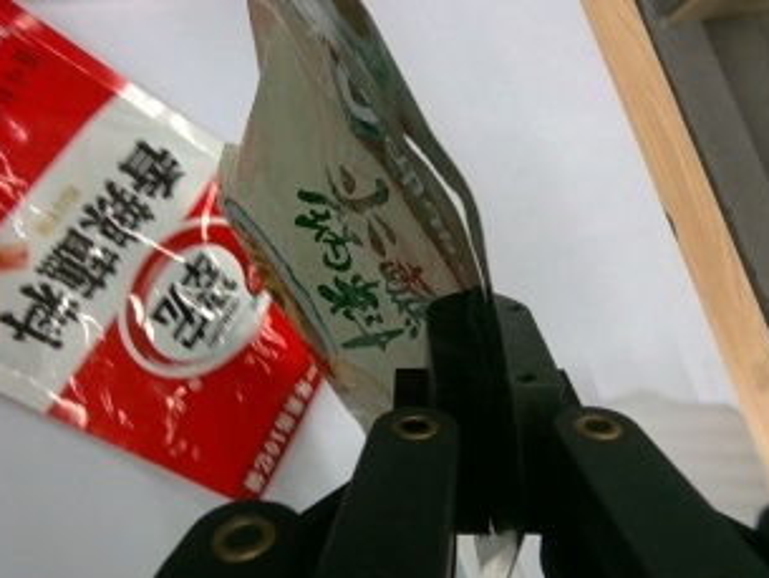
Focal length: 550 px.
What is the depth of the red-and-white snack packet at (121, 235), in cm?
26.4
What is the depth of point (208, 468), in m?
0.251
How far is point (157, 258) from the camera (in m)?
0.269
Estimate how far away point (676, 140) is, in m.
0.465
